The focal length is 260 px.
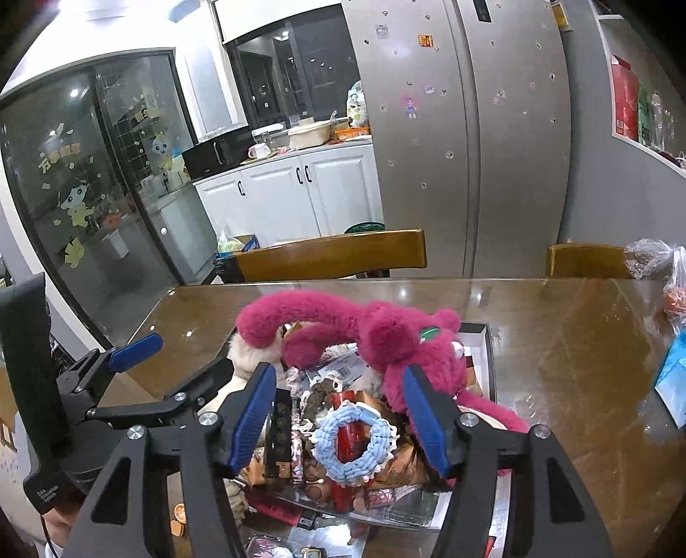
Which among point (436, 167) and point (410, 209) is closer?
point (436, 167)

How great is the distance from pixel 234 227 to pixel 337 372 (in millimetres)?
1860

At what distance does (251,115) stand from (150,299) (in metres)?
1.602

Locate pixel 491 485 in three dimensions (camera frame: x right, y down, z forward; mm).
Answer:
(40, 49, 46)

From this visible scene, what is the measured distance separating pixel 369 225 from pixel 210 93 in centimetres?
167.8

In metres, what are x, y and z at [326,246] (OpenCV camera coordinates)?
(-0.023, -0.098, 0.517)

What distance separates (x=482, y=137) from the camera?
2.556 feet

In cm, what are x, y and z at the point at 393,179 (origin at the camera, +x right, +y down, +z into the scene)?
(23.5, -49.1, 101.6)

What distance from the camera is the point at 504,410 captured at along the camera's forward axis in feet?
0.501

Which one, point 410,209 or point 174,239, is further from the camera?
point 174,239

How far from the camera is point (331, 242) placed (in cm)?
51.0

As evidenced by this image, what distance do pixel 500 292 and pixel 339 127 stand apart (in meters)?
1.533

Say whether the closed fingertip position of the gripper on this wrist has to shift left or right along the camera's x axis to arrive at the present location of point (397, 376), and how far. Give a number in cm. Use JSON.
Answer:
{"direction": "right", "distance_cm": 3.9}

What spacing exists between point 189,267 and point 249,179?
924mm

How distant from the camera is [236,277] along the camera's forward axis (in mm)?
559

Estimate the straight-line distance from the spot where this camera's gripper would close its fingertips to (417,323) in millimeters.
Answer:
85

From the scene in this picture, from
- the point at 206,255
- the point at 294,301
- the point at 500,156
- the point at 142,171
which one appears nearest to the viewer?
the point at 294,301

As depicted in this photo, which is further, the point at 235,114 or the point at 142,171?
the point at 235,114

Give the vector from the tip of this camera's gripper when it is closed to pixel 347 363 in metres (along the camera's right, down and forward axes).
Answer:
(0.009, 0.035, 0.147)

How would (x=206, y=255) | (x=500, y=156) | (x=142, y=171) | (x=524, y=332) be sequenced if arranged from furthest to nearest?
1. (x=206, y=255)
2. (x=142, y=171)
3. (x=500, y=156)
4. (x=524, y=332)

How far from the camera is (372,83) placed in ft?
2.445

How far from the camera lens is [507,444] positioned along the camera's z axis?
60mm

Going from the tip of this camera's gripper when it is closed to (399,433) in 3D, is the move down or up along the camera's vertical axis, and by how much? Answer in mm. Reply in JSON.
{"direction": "down", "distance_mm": 69}

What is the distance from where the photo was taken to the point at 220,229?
1.885m

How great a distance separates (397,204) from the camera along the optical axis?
3.569ft

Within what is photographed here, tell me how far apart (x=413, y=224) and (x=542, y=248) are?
0.688m

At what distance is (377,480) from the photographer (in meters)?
0.173
